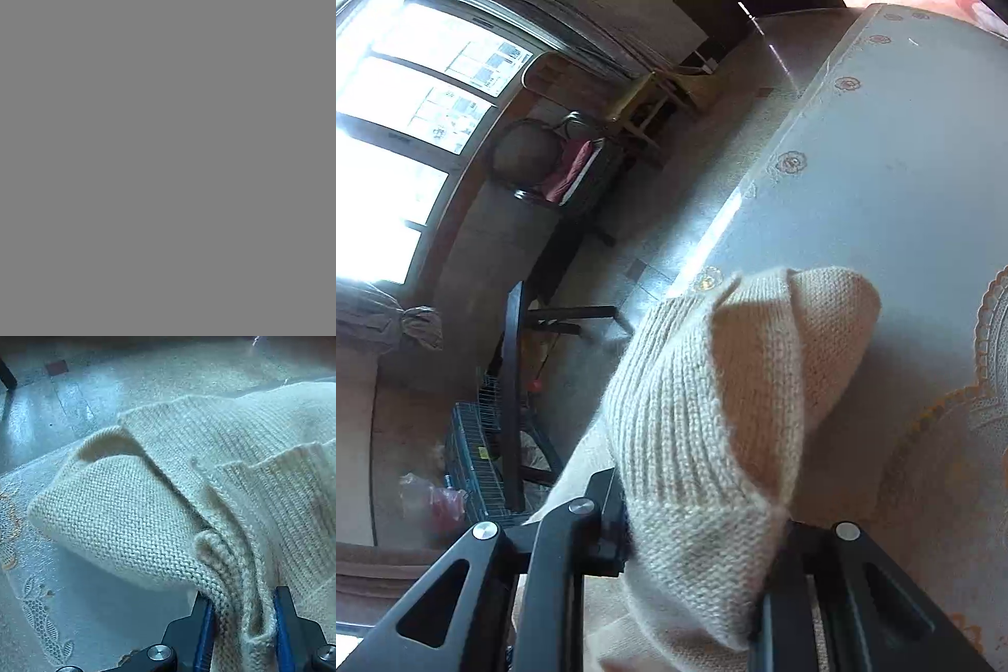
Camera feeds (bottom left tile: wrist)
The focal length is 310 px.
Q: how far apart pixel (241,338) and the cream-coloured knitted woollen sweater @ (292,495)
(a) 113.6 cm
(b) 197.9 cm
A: (b) 197.9 cm
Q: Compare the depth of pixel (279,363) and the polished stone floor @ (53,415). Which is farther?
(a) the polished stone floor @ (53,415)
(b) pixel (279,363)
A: (b) pixel (279,363)
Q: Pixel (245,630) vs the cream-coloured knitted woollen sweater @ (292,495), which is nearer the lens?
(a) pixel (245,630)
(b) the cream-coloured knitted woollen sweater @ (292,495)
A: (a) pixel (245,630)
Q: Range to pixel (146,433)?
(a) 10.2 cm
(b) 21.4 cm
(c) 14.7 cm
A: (c) 14.7 cm
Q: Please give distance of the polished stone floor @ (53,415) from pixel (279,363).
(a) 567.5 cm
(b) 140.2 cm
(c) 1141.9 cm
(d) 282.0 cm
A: (b) 140.2 cm
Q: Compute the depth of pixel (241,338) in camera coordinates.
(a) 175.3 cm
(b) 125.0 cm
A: (a) 175.3 cm
